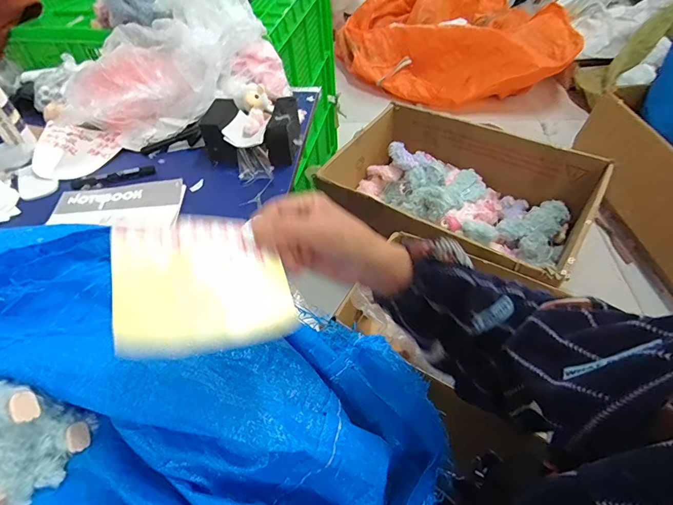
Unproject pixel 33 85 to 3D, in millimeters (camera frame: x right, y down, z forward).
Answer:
(-636, -349, 816)

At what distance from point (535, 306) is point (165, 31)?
2.535ft

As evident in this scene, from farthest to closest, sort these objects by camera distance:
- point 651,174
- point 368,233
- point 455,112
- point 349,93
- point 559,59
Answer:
point 349,93 → point 455,112 → point 559,59 → point 651,174 → point 368,233

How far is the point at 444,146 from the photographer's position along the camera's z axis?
129.8 cm

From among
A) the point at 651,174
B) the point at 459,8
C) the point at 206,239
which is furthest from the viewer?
the point at 459,8

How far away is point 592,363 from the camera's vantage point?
0.284 meters

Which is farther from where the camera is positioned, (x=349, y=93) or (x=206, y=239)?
(x=349, y=93)

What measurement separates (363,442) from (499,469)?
0.776 ft

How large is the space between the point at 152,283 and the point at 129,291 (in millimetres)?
15

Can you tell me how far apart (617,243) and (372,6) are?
179.0 cm

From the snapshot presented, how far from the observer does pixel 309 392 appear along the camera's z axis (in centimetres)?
38.3

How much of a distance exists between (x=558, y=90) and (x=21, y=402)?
83.88 inches

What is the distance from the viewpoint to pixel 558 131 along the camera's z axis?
5.246ft

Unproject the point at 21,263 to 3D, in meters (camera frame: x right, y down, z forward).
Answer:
(-0.324, 0.011, 0.400)

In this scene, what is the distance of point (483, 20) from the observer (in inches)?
81.58

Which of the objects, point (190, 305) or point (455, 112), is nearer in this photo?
point (190, 305)

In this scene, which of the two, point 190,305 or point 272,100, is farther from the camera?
point 272,100

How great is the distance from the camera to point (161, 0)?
80.6 cm

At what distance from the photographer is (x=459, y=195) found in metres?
1.166

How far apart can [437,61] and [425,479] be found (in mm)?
1885

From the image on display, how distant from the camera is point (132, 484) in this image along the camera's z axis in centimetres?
33.2

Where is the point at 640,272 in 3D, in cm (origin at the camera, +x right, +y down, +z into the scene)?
(87.5, 5.8, 111.9)

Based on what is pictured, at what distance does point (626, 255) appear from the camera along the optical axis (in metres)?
1.168
